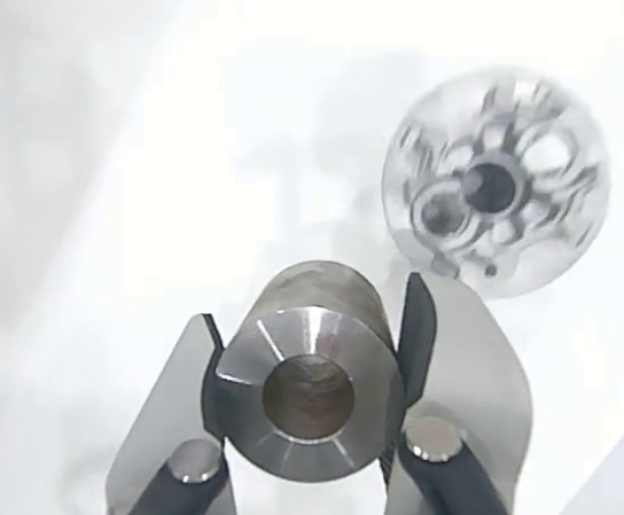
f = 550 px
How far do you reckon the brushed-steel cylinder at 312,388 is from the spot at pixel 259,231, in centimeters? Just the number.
10.7

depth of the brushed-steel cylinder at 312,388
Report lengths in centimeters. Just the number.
10.9

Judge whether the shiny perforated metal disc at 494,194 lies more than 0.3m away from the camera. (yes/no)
No

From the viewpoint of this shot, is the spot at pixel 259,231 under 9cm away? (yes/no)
No

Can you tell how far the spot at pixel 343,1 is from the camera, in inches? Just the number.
7.8

